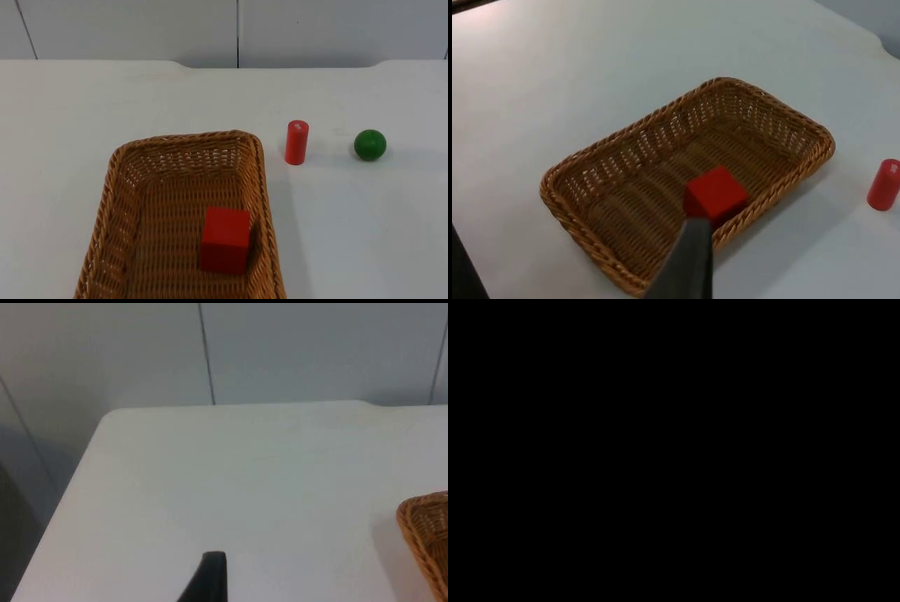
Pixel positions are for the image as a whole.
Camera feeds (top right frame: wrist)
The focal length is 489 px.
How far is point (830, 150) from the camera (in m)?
0.553
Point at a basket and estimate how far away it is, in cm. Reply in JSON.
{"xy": [611, 146], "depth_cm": 55.8}
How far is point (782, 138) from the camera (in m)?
0.616
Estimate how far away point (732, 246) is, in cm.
53.0
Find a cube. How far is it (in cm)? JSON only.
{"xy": [715, 195], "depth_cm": 50.2}
